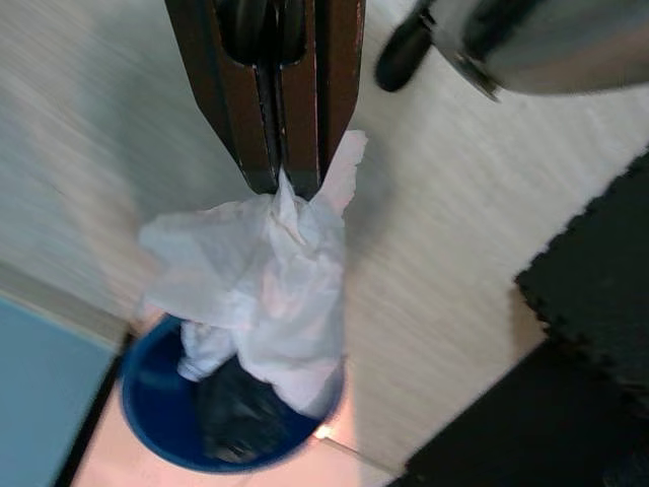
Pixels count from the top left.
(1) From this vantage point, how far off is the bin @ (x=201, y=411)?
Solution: About 65.1 centimetres
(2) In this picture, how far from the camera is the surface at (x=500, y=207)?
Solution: About 82.4 centimetres
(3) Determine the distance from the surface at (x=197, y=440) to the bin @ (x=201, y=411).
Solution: About 4.3 centimetres
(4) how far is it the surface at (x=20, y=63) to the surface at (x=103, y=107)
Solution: About 12.2 centimetres
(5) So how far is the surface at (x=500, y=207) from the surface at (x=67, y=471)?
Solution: About 84.6 centimetres
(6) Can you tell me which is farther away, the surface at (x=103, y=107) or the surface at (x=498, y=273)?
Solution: The surface at (x=498, y=273)
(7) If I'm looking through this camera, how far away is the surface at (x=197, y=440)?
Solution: About 63.7 centimetres
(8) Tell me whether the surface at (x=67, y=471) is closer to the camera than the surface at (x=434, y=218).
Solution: Yes
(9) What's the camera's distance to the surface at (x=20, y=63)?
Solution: About 61.1 centimetres
